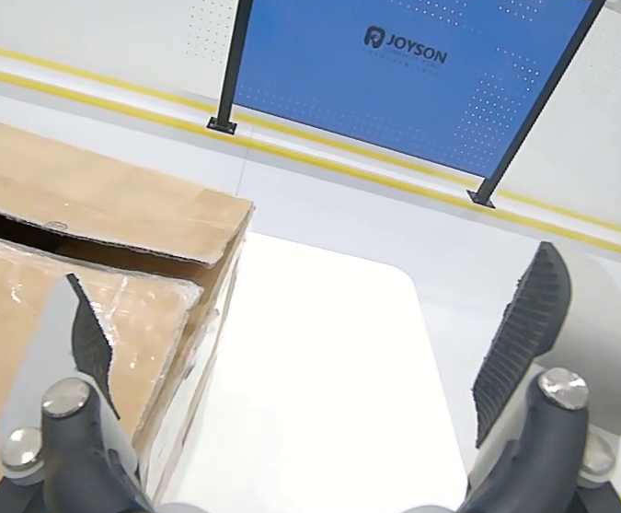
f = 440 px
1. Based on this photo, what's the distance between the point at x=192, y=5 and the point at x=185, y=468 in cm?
approx 197 centimeters
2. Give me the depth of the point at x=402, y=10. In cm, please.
183 centimeters.
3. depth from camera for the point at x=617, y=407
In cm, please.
Its depth is about 8 centimeters.
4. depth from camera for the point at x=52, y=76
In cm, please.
Close to 199 centimeters.
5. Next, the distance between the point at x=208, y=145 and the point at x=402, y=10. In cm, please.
Roughly 103 centimeters.
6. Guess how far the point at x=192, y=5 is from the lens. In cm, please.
184 centimeters from the camera.
